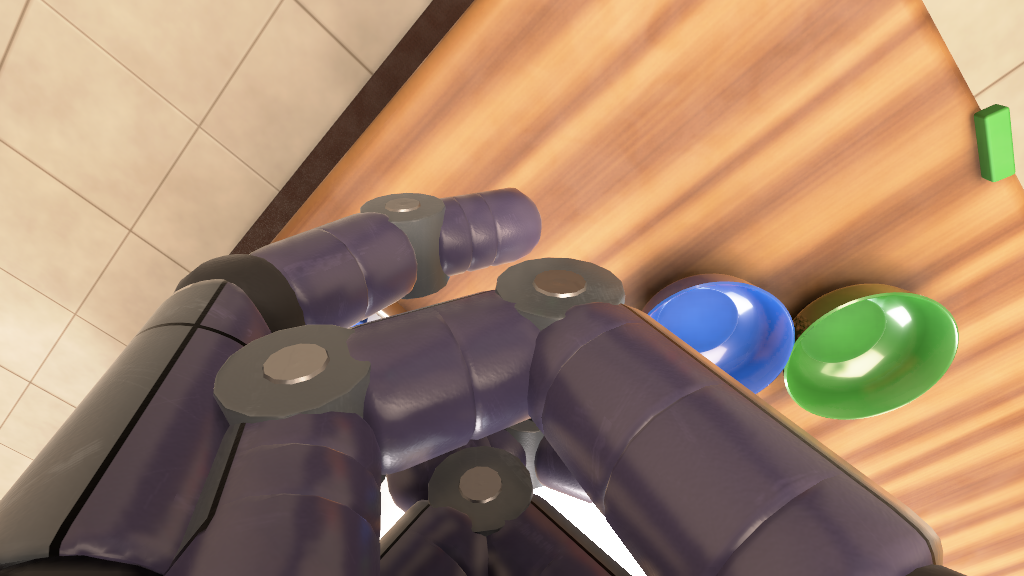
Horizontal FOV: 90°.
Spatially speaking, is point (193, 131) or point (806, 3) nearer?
point (806, 3)

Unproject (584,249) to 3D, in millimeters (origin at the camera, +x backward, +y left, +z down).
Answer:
(-395, -56, -30)

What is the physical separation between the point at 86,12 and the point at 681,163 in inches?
47.76

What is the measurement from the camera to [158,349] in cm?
6.4

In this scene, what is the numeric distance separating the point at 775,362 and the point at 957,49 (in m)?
0.97

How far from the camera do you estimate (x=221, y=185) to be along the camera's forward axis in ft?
3.78

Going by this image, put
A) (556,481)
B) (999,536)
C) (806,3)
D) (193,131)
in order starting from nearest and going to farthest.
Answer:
(556,481)
(806,3)
(999,536)
(193,131)

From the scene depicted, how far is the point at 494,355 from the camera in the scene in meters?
0.07

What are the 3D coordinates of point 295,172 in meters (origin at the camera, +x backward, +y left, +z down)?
(-1.120, 0.476, -0.254)

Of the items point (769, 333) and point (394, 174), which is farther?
point (769, 333)

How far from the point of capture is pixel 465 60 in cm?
33.0

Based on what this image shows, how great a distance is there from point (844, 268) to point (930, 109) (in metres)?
0.12

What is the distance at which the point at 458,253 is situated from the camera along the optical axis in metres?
0.12

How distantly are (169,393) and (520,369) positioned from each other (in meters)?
0.04

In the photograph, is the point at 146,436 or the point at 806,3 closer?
the point at 146,436

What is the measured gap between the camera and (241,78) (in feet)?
3.38

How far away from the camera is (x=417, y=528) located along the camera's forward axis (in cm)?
9.3

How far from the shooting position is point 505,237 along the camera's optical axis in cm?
12.3

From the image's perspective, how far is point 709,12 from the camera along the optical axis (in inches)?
12.21

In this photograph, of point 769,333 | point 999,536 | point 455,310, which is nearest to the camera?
point 455,310

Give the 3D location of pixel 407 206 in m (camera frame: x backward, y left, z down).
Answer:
(-0.115, 0.024, -0.018)

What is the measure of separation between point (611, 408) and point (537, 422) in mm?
17

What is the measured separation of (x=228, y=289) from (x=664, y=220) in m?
0.34
